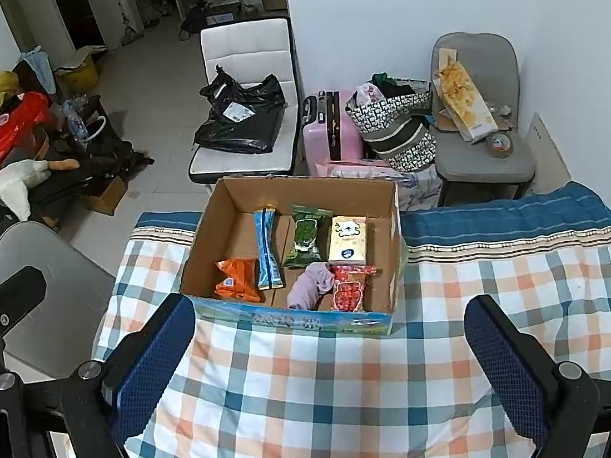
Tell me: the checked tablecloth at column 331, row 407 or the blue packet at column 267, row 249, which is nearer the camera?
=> The checked tablecloth
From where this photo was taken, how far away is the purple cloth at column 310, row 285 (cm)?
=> About 54.1 centimetres
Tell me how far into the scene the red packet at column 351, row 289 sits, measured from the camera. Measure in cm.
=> About 53.7 centimetres
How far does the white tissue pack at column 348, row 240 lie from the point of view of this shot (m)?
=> About 0.578 metres
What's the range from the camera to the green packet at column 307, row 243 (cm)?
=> About 59.0 centimetres
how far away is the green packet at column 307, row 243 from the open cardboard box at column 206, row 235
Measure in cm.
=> About 17.8 centimetres
